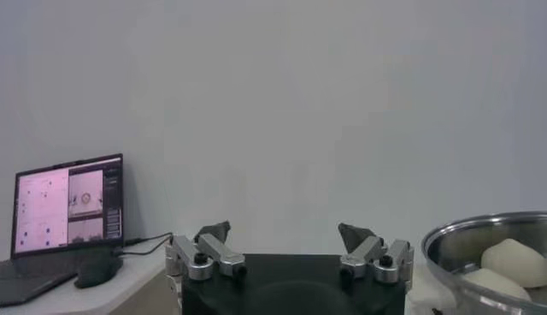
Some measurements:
Is the surface at (81, 202) nearer than 1 m to the camera or not?
(A) Yes (B) No
A
I need to know: is the surface at (517, 278) nearer the camera than the surface at (303, 139) is?
(A) No (B) Yes
B
The surface at (133, 54) and the surface at (378, 83): which one is nearer to the camera?
(A) the surface at (378, 83) (B) the surface at (133, 54)
A
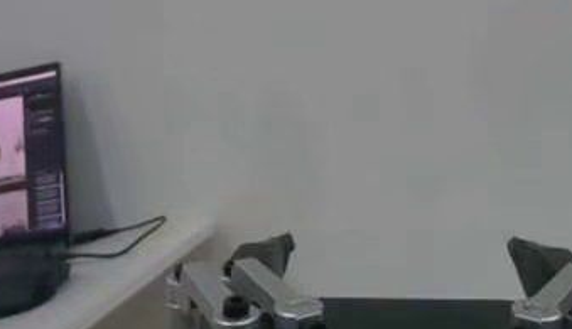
Is the surface at (345, 83) nearer than 0.37 m to the camera or not?
(A) No (B) Yes
A
I need to know: is the surface at (86, 208) nearer the camera than the surface at (528, 129) is?
(A) Yes (B) No
B
